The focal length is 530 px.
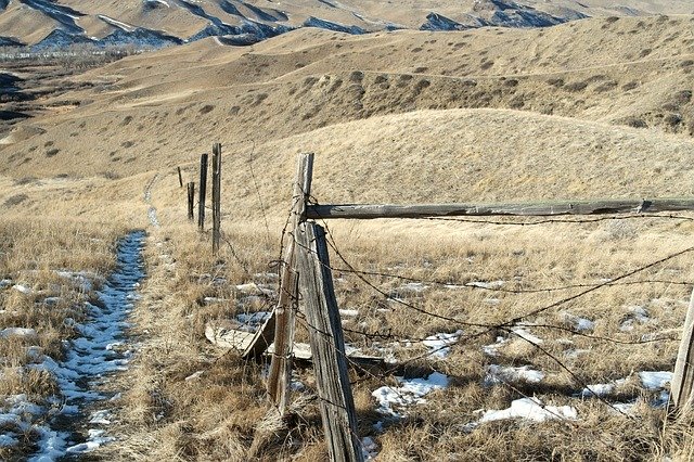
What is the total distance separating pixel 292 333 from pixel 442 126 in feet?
76.6

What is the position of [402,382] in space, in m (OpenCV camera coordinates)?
(0.54, 1.45, 5.10)

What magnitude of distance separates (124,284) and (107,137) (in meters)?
42.3

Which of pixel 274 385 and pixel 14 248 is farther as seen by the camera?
pixel 14 248

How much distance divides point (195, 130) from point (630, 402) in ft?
141

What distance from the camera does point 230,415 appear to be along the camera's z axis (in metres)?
4.41

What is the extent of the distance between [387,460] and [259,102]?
43.2 m

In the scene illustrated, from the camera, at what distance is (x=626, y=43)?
157ft

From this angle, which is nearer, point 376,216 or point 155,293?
point 376,216

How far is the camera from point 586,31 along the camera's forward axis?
5228 centimetres

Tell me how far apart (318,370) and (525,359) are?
2858 millimetres

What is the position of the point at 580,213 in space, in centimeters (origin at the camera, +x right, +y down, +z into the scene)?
(163, -13, 371)

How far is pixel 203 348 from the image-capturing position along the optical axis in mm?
5902

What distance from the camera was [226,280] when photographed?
8422mm

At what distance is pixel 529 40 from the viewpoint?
54.2 metres

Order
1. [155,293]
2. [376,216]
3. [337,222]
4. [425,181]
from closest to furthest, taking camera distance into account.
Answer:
[376,216] < [155,293] < [337,222] < [425,181]

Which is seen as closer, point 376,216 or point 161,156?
point 376,216

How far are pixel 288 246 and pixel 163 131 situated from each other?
146 ft

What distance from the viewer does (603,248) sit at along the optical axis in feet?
39.9

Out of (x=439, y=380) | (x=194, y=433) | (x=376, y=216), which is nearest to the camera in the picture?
(x=376, y=216)

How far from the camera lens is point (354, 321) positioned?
6699mm

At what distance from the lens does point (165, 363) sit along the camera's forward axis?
5.55m

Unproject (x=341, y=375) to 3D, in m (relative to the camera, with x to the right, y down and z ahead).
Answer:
(-0.04, 0.92, 3.36)
